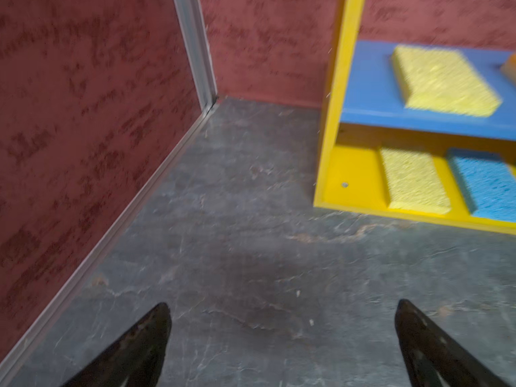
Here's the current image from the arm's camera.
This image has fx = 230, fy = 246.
the pale yellow sponge at (415, 188) along-axis offset from fingertips ... 21 cm.
lateral gap from the fingertips to the pale yellow sponge at (415, 188) ... Right 18 cm.
